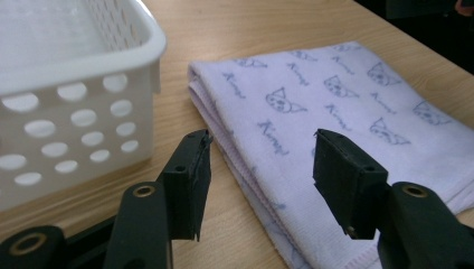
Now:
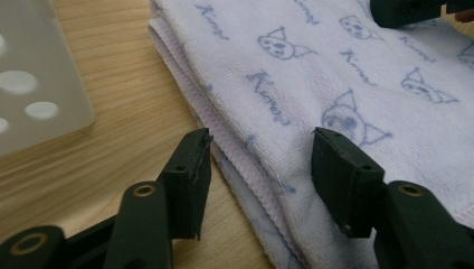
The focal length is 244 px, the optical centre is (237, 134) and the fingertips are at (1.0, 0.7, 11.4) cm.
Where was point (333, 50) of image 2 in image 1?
[320, 105]
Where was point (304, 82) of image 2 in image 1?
[298, 128]
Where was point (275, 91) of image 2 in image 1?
[277, 134]
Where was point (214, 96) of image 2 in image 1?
[234, 138]
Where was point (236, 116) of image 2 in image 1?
[249, 151]
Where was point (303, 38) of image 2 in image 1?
[298, 96]
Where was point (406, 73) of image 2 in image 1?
[373, 121]
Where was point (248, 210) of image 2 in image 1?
[262, 218]
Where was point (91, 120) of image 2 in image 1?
[151, 153]
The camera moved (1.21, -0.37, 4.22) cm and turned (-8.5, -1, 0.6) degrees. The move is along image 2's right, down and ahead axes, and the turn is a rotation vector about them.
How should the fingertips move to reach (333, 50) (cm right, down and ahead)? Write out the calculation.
Match in image 1: (320, 105)
Lens distortion: small
Without the rotation = (320, 105) rotated by (8.5, 1, -0.6) degrees = (327, 66)
Shift in y = 66 - 50 = 16 px
Pixels from centre = 66 - 134 = -68 px
Depth = (focal length * move down - pixels from centre * move ahead) / shift = (244 * (-0.37) - (-68) * 4.22) / 16 = (-90.28 - (-286.96)) / 16 = 196.68 / 16 = 12.3 cm
Right of the camera = (x - centre x) * depth / focal length = (333 - 237) * 12.3 / 244 = 4.8 cm
Down from the camera = (y - centre y) * depth / focal length = (50 - 134) * 12.3 / 244 = -4.2 cm
From the fingertips = (right, down, depth) - fingertips = (4.8, -4.2, 12.3) - (1.0, 0.7, 11.4) = (3.8, -4.9, 0.9) cm
If I closed now, would that point be between the fingertips? no
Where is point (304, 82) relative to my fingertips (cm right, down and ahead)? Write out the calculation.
Match in image 1: (298, 128)
Lens distortion: small
Without the rotation = (298, 128) rotated by (8.5, 1, -0.6) degrees = (303, 91)
Shift in y = 91 - 82 = 9 px, too small to triangulate
Estimated depth: about 10.3 cm
Right of the camera = (x - centre x) * depth / focal length = (304 - 237) * 10.3 / 244 = 2.8 cm
Down from the camera = (y - centre y) * depth / focal length = (82 - 134) * 10.3 / 244 = -2.2 cm
From the fingertips = (right, down, depth) - fingertips = (2.8, -2.2, 10.3) - (1.0, 0.7, 11.4) = (1.8, -2.9, -1.1) cm
If I closed now, would that point be between the fingertips? no
